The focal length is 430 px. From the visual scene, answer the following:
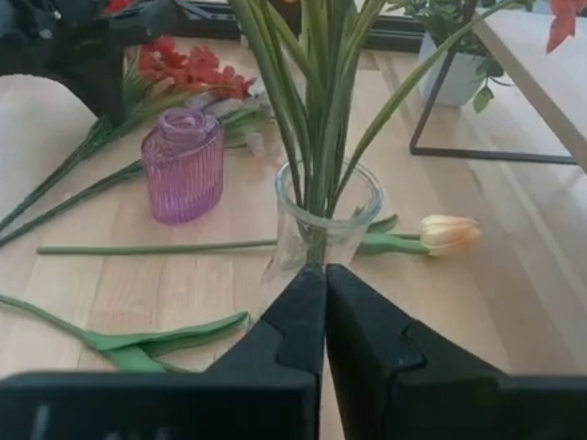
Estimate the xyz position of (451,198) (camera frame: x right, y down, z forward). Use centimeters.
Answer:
(14.5, -2.0, 40.5)

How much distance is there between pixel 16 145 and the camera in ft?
1.235

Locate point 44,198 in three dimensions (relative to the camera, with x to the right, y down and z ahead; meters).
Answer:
(-0.199, -0.017, 0.339)

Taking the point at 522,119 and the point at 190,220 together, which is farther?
the point at 522,119

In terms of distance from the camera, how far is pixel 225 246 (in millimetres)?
330

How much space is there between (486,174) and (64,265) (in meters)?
0.387

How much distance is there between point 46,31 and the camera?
29.7 centimetres

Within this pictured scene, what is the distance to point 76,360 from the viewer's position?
0.256 metres

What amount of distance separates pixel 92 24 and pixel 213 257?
0.641ft

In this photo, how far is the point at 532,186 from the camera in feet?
1.421

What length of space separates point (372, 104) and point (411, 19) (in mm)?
200

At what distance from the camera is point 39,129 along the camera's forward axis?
1.298ft

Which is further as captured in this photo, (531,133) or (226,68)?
(531,133)

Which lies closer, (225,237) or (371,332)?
(371,332)

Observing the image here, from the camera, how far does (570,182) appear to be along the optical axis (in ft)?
1.463

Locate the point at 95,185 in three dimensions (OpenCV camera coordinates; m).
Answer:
(-0.164, -0.029, 0.352)

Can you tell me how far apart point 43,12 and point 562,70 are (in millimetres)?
352

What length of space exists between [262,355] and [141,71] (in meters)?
0.399

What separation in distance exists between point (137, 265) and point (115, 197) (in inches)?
2.90

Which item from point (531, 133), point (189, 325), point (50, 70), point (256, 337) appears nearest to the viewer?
point (256, 337)

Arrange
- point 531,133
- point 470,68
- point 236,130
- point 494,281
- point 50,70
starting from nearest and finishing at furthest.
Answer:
point 50,70
point 494,281
point 236,130
point 470,68
point 531,133

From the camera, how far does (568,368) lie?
0.301m

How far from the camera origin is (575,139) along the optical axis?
0.235m
